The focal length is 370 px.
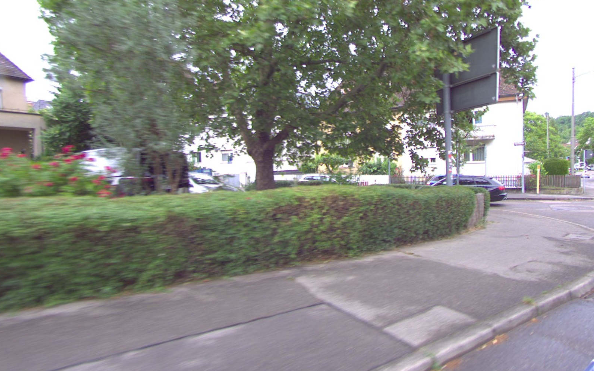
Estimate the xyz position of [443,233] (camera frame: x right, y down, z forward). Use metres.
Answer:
(3.21, 1.00, 8.01)

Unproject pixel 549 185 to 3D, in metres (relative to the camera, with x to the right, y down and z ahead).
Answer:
(19.55, 0.04, 27.96)

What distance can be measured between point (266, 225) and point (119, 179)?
3165mm

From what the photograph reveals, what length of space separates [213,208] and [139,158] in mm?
3267

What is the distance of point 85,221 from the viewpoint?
3.83 m

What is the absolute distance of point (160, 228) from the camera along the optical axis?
13.9 ft

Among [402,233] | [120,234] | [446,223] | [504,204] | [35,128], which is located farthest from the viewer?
[35,128]

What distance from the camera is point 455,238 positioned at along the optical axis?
310 inches

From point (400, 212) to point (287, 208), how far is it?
2341 millimetres

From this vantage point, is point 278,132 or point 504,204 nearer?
point 278,132

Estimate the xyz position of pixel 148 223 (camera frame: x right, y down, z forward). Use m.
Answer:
(-1.64, 0.40, 4.14)

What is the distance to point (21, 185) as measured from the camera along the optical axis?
16.2 ft

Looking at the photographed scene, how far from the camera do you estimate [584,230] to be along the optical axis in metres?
9.45

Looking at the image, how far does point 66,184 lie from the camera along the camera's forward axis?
5.51 m

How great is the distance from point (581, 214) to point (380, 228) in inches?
455

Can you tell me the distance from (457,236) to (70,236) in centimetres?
730

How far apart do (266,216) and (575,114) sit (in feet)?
116

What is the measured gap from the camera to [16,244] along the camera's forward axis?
11.5 ft

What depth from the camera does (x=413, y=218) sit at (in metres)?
6.85

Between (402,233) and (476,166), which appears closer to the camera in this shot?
(402,233)

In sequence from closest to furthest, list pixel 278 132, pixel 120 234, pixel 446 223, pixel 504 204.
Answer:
1. pixel 120 234
2. pixel 446 223
3. pixel 278 132
4. pixel 504 204

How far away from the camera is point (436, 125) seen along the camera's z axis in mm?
12355

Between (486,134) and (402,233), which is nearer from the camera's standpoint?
(402,233)
